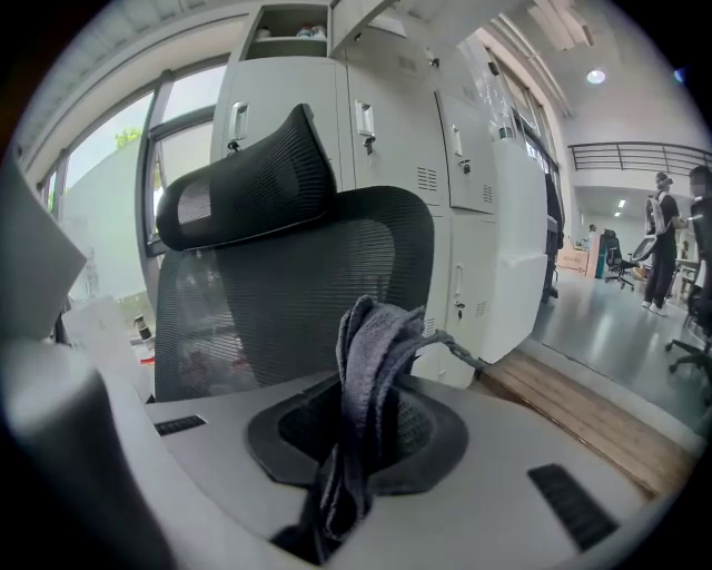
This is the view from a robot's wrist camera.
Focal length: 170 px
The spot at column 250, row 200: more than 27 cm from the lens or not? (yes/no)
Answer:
no
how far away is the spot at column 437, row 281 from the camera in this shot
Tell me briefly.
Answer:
It's about 49.2 cm away.
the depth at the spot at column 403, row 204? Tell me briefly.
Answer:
16.6 cm or so.
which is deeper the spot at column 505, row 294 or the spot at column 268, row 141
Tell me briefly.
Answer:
The spot at column 505, row 294 is deeper.
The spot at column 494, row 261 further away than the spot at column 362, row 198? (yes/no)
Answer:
yes
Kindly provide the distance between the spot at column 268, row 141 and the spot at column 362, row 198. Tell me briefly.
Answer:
12.9 cm
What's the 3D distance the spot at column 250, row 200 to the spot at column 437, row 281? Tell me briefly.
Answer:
Just about 49.7 cm.
